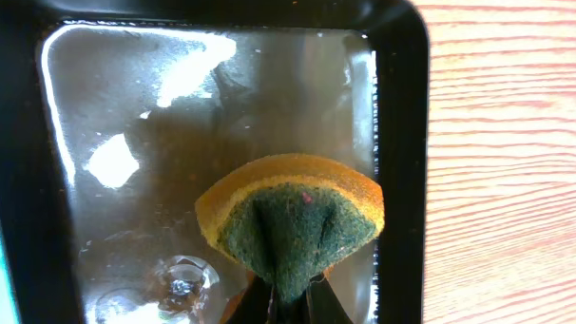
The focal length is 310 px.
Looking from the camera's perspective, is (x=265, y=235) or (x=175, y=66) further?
(x=175, y=66)

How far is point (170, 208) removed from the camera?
0.538 ft

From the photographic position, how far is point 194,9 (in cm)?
13.8

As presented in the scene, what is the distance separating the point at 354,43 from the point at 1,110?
16.8 centimetres

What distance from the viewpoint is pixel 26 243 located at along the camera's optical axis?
12.4cm

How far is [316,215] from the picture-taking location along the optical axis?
0.077 meters

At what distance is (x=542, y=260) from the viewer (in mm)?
274

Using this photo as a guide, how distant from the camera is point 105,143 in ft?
0.489

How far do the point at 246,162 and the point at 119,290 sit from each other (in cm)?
9.5

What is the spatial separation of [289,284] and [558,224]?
315mm

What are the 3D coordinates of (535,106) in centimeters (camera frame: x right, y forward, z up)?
(19.8, 24.4, 4.4)

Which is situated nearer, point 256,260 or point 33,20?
point 256,260

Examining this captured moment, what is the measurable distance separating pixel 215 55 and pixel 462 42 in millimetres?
171

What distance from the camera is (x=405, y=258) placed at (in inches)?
7.29

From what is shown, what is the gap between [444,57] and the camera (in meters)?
0.210

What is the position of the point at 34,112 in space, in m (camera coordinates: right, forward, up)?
(-0.110, 0.132, 0.021)

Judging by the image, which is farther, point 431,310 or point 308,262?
point 431,310
